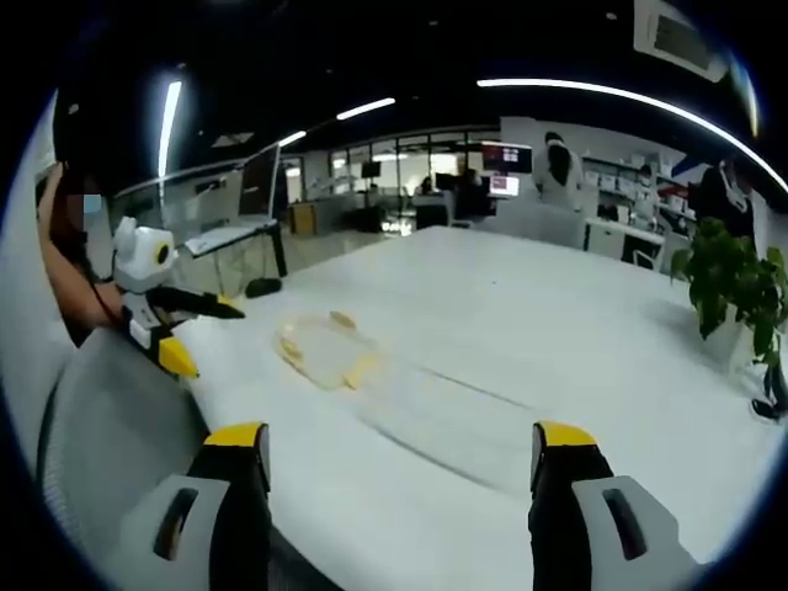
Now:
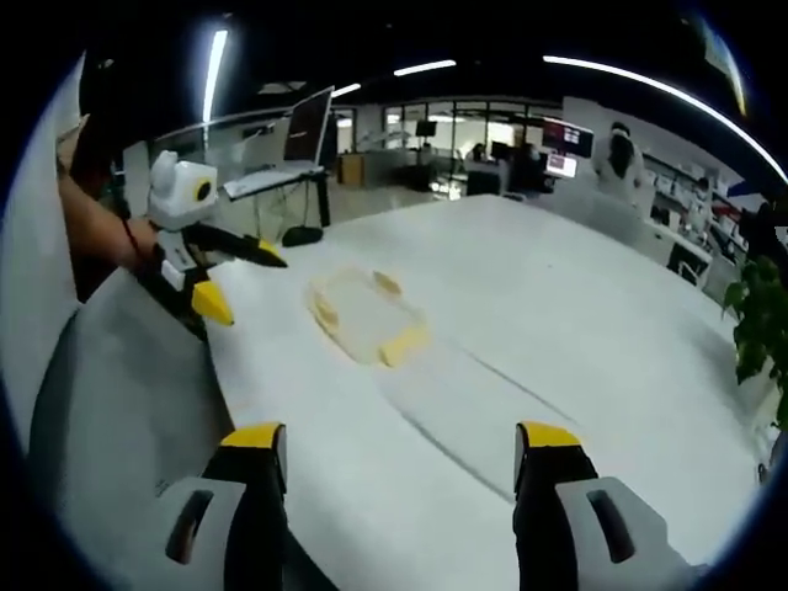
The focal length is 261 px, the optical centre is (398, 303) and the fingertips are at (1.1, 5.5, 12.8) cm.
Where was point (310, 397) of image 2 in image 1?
[287, 423]
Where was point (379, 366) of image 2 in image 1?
[345, 390]
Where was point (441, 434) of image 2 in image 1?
[416, 441]
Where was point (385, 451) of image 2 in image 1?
[364, 461]
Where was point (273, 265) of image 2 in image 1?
[234, 317]
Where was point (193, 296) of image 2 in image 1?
[160, 352]
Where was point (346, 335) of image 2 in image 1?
[311, 368]
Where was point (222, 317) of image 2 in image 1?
[187, 370]
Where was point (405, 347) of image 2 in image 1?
[365, 372]
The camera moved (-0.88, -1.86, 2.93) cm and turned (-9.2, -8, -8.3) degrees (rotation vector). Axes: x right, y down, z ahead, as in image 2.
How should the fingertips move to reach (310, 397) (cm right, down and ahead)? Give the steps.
Same point in image 1: (287, 423)
Lens distortion: too large to triangulate
Estimated depth ≈ 23.8 cm
Right of the camera ≈ -8.7 cm
Down from the camera ≈ 9.4 cm
Offset = (right, down, depth) - fingertips = (-8.7, 9.4, 23.8) - (1.1, 5.5, 12.8) = (-9.8, 3.9, 11.0) cm
Would closing now pinch that exact spot? no
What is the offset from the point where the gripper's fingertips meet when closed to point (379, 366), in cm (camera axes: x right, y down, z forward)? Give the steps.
Same point in image 1: (345, 390)
Lens distortion: too large to triangulate
Estimated depth ≈ 27.5 cm
Right of the camera ≈ -2.0 cm
Down from the camera ≈ 6.8 cm
Offset = (right, down, depth) - fingertips = (-2.0, 6.8, 27.5) - (1.1, 5.5, 12.8) = (-3.1, 1.3, 14.7) cm
Would closing now pinch that exact spot? no
